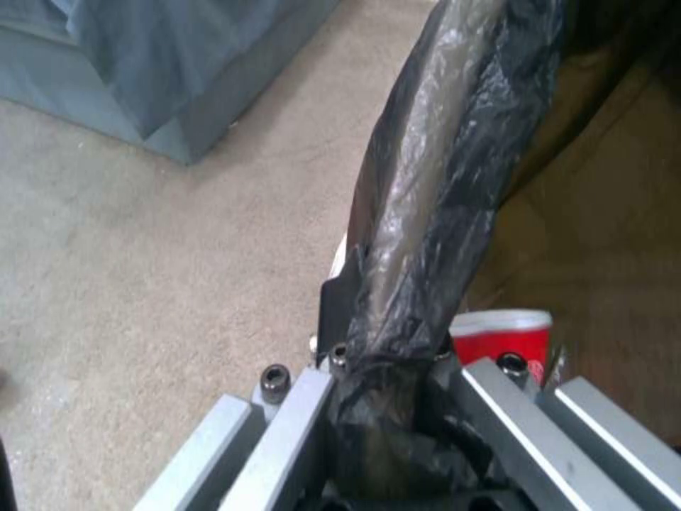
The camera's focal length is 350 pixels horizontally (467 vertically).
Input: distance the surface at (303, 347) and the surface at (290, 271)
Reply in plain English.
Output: I'd say 4.1 inches.
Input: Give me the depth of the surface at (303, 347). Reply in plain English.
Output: Somewhere near 17.7 inches.
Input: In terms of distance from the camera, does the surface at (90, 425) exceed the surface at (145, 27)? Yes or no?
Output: no
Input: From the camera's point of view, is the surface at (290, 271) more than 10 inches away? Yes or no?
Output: yes
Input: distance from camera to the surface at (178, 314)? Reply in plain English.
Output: Depth: 18.9 inches.
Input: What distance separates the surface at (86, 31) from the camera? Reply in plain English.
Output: 17.5 inches, roughly.
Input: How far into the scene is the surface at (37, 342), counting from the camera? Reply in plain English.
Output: Its depth is about 18.2 inches.
